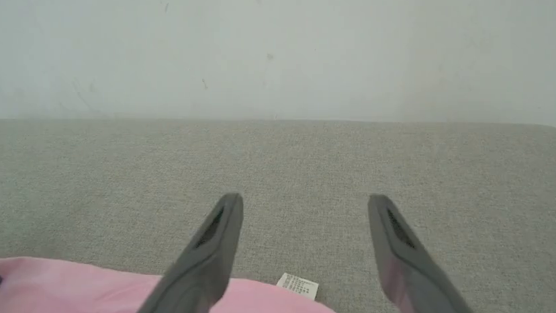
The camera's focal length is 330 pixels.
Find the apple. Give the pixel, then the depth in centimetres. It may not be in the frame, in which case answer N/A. N/A
is the camera less than 12 centimeters away from pixel (520, 219) no
Find a label and give the pixel. It may not be in the frame, in which case answer N/A. (297, 286)
Compare pixel (506, 226) with pixel (180, 93): which one is closer to the camera? pixel (506, 226)
